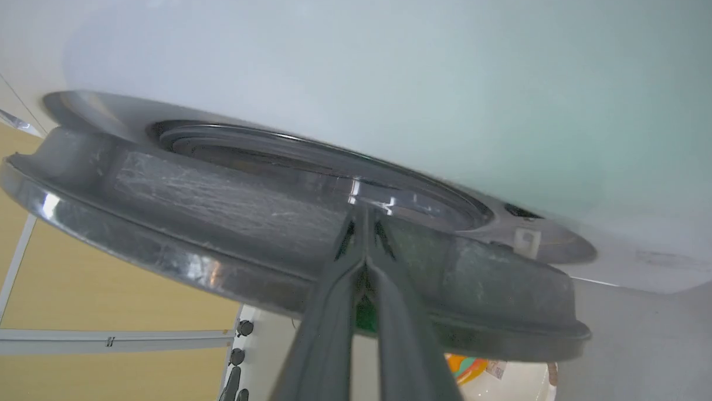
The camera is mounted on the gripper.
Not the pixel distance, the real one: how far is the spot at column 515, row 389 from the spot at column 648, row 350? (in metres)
0.225 metres

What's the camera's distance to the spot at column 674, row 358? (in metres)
0.406 metres

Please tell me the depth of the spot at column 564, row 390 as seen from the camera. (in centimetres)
48.8 centimetres

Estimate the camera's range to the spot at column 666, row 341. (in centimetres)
41.7 centimetres

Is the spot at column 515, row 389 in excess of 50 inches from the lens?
no

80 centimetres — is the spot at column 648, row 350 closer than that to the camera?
yes

